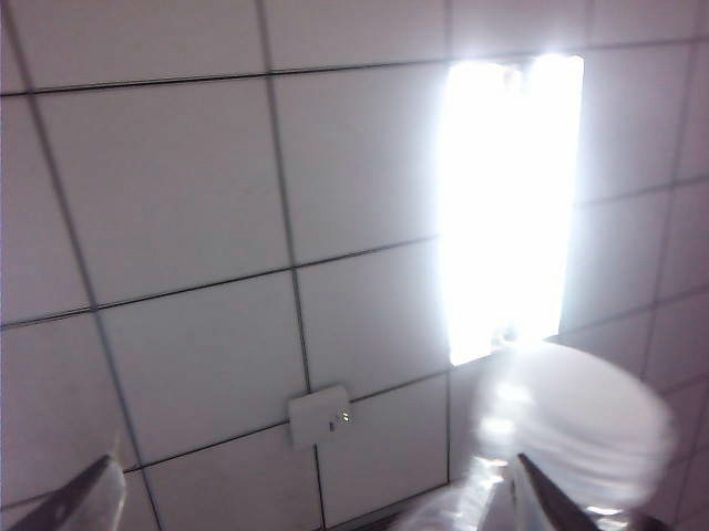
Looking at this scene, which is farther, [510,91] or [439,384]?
[439,384]

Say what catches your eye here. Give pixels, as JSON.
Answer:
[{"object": "blurred white round cap", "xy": [576, 420]}]

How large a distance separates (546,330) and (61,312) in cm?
180.7

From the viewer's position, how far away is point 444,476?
2207 millimetres

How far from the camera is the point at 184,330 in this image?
1.555 meters

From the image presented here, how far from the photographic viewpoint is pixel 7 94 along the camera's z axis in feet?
3.968

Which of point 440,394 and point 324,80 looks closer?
point 324,80

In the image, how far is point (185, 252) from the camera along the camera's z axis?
58.42 inches

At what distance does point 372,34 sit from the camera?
149.8 centimetres

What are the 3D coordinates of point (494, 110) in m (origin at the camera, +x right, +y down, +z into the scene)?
(0.462, -0.533, 1.747)

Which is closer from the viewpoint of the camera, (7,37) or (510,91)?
(7,37)

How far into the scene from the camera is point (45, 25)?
1197 millimetres

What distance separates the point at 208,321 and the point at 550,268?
1.354 m

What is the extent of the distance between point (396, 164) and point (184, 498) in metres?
1.353

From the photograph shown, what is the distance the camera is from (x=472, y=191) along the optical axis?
71.33 inches

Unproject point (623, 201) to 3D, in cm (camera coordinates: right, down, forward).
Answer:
(109.2, -25.9, 211.0)

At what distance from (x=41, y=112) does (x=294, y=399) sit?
1145 millimetres

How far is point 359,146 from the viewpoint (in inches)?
62.64
